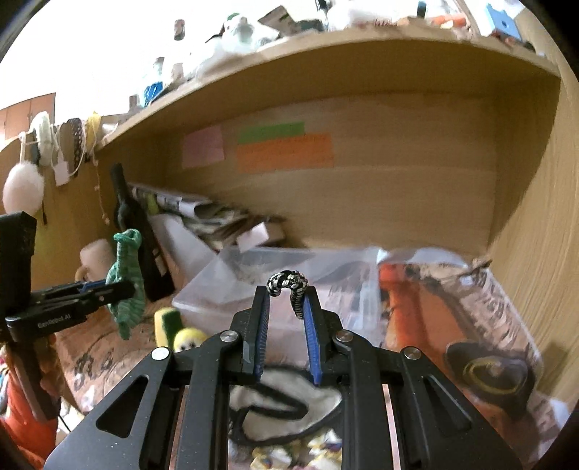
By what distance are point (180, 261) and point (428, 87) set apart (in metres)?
0.527

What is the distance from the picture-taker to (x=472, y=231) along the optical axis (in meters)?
0.306

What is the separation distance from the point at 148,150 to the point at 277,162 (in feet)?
1.233

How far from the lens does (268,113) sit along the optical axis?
0.385 m

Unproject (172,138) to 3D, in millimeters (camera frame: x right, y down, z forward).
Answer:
(-298, -270, 499)

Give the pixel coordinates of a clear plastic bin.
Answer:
(261, 286)

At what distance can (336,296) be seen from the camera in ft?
1.151

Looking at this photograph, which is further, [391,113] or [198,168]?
[198,168]

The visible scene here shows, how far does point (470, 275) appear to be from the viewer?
1.053 ft

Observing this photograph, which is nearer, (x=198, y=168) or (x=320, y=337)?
(x=320, y=337)

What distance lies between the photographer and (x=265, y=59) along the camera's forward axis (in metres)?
0.153

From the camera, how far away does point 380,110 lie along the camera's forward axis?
30.2cm

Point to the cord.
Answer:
(290, 286)

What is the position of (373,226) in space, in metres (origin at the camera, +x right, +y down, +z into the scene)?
(0.167, -0.025, 0.395)

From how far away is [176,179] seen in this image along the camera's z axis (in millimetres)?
546

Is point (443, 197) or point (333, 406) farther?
point (443, 197)

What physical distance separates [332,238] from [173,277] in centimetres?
33.2

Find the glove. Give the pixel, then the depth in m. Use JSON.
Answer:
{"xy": [127, 259], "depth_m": 0.179}

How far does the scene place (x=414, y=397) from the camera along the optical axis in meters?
0.044

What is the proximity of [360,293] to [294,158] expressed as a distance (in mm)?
271
